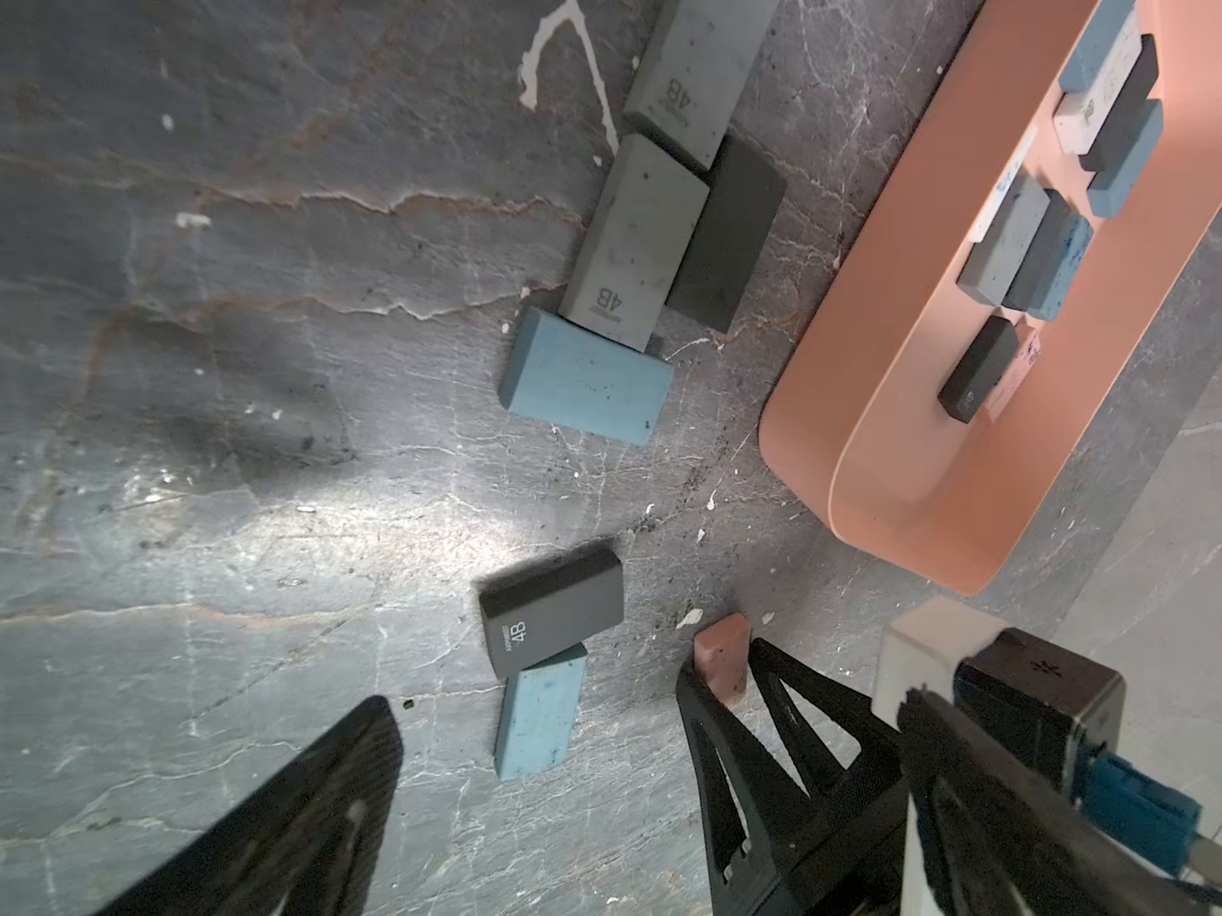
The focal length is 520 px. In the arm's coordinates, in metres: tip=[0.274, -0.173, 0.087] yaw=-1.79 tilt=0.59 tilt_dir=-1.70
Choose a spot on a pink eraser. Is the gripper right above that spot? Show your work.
Pink eraser: at (722, 646)
Going straight down, the gripper lands at: (512, 532)
Error right in the image: about 0.079 m
Error up in the image: about -0.078 m
Image right, in the arm's axes = (cos(yaw), sin(yaw)) = (cos(-1.79), sin(-1.79)) = (-0.217, -0.976)
Image up, in the arm's axes = (-sin(yaw), cos(yaw)) = (0.976, -0.217)
Move = error right * image right + error up * image up = 0.079 * (-0.217, -0.976) + (-0.078) * (0.976, -0.217) = (-0.093, -0.060) m
Goal = tip + move = (0.274, -0.173) + (-0.093, -0.060) = (0.181, -0.233) m
Distance to move = sqrt((-0.093)^2 + (-0.060)^2) = 0.111 m
Lined up (within 0.02 m)? 0.111 >= 0.02, so no
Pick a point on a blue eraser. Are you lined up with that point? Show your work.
Blue eraser: at (579, 381)
Going straight down, the gripper lands at: (512, 532)
Error right in the image: about 0.019 m
Error up in the image: about 0.043 m
Image right, in the arm's axes = (cos(yaw), sin(yaw)) = (cos(-1.79), sin(-1.79)) = (-0.217, -0.976)
Image up, in the arm's axes = (-sin(yaw), cos(yaw)) = (0.976, -0.217)
Move = error right * image right + error up * image up = 0.019 * (-0.217, -0.976) + 0.043 * (0.976, -0.217) = (0.038, -0.028) m
Goal = tip + move = (0.274, -0.173) + (0.038, -0.028) = (0.312, -0.201) m
Distance to move = sqrt(0.038^2 + (-0.028)^2) = 0.047 m
Lined up (within 0.02 m)? 0.047 >= 0.02, so no
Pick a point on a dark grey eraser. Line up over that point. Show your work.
Dark grey eraser: at (748, 186)
Going straight down, the gripper lands at: (512, 532)
Error right in the image: about 0.071 m
Error up in the image: about 0.086 m
Image right, in the arm's axes = (cos(yaw), sin(yaw)) = (cos(-1.79), sin(-1.79)) = (-0.217, -0.976)
Image up, in the arm's axes = (-sin(yaw), cos(yaw)) = (0.976, -0.217)
Move = error right * image right + error up * image up = 0.071 * (-0.217, -0.976) + 0.086 * (0.976, -0.217) = (0.069, -0.088) m
Goal = tip + move = (0.274, -0.173) + (0.069, -0.088) = (0.343, -0.261) m
Distance to move = sqrt(0.069^2 + (-0.088)^2) = 0.112 m
Already lined up (within 0.02 m)? 0.112 >= 0.02, so no
